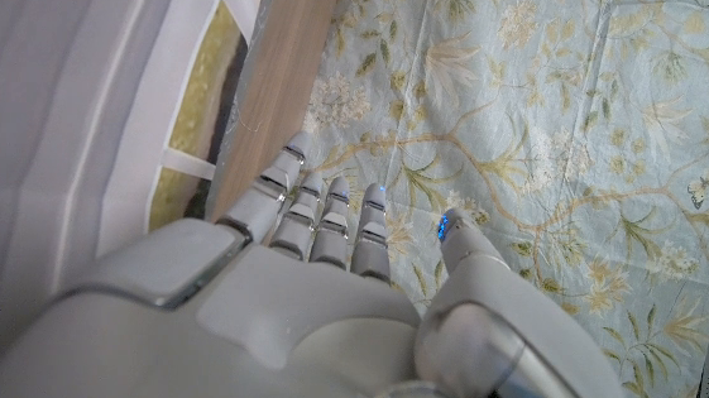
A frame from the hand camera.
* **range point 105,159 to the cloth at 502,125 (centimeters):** 55.9
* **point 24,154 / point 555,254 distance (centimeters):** 66.5
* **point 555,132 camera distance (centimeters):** 52.9
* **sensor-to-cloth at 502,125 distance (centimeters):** 51.5
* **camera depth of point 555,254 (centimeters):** 53.1
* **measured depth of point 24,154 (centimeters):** 8.6
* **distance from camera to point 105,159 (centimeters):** 11.3
